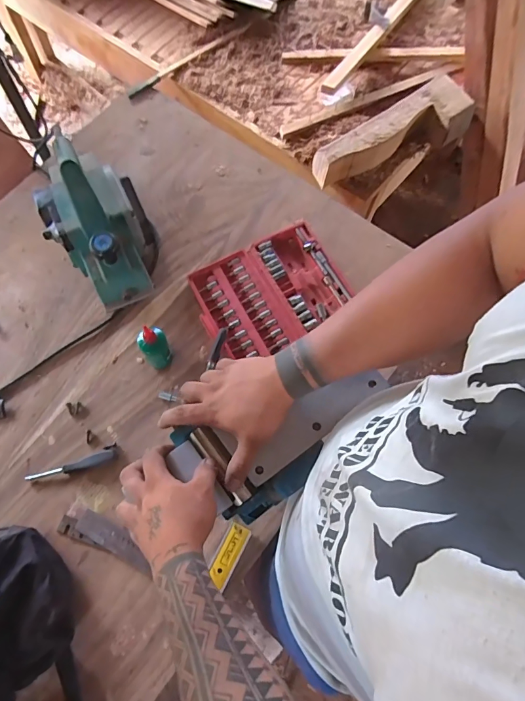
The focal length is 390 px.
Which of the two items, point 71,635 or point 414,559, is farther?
point 71,635

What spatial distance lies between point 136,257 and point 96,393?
25.2 cm

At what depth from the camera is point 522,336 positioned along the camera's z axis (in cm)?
20.8

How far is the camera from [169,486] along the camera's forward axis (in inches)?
15.40

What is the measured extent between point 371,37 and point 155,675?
1.988 m

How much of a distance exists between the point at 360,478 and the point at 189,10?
1.824 meters

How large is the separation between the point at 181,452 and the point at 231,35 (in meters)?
1.655

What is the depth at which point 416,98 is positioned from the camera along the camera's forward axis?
1.351 m

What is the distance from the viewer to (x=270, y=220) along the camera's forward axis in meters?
0.828

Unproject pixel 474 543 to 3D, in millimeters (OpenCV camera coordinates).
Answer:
(96, 90, 175)

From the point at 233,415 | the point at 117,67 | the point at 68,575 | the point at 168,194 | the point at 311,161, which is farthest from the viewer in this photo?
the point at 117,67

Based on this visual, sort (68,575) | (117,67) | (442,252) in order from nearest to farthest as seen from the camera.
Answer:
(442,252)
(68,575)
(117,67)

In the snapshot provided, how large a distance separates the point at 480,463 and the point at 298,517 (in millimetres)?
247

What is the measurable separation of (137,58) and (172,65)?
14.1 cm

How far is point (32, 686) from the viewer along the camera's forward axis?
1.536 feet

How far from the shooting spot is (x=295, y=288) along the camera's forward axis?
0.741m

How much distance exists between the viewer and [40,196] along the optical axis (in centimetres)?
71.9

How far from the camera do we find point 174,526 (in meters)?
0.358

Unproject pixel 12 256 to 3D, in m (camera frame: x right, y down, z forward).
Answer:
(-0.488, -0.175, 0.747)

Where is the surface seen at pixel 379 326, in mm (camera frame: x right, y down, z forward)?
(117, -19, 414)

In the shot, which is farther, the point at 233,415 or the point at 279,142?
the point at 279,142

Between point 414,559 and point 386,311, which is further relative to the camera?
point 386,311

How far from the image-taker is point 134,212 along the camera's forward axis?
0.697 m
